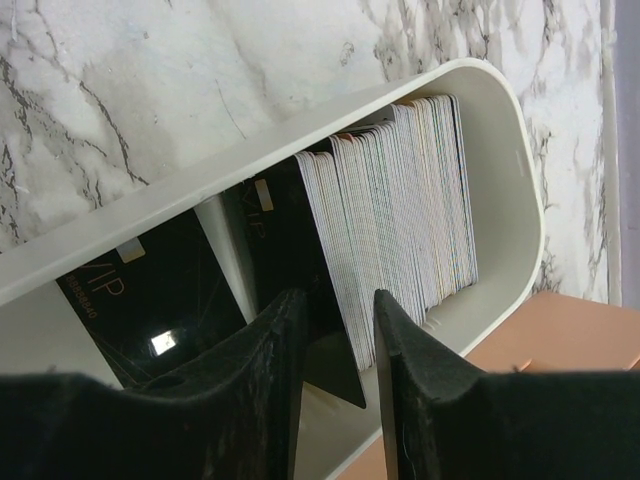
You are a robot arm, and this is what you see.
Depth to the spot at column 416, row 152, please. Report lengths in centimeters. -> 15.8
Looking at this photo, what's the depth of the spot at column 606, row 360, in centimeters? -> 23.2
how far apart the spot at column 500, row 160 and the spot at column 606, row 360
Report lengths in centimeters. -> 14.6
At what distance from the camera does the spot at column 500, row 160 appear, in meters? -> 0.175
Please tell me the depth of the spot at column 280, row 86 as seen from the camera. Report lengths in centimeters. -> 19.7
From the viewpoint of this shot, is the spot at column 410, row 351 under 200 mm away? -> Yes.
